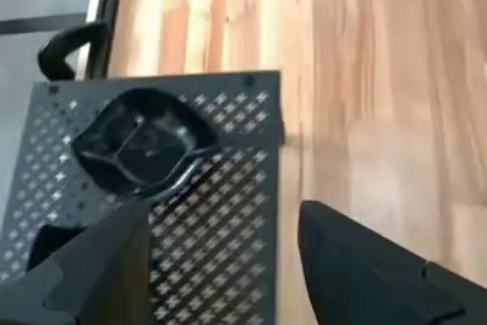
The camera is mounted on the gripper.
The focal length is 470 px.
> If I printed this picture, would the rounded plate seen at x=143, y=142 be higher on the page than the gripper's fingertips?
Yes
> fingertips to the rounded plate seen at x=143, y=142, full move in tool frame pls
4.4 centimeters to the left; 6.1 centimeters down; 22.3 centimeters forward
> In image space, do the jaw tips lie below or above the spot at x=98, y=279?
Above
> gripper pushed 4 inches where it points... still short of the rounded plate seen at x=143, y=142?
Yes
